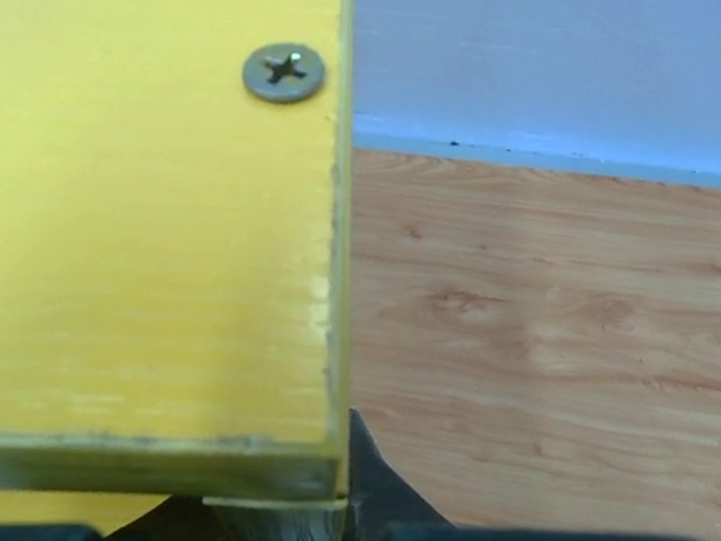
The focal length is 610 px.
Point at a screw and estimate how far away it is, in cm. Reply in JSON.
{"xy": [283, 73], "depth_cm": 8.5}
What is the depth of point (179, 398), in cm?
6.8
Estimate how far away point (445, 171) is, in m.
0.524
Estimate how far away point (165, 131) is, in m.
0.083
